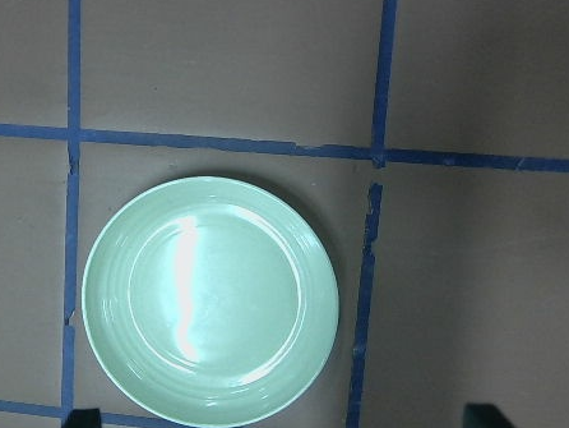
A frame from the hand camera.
| the green plate width across | 0.205 meters |
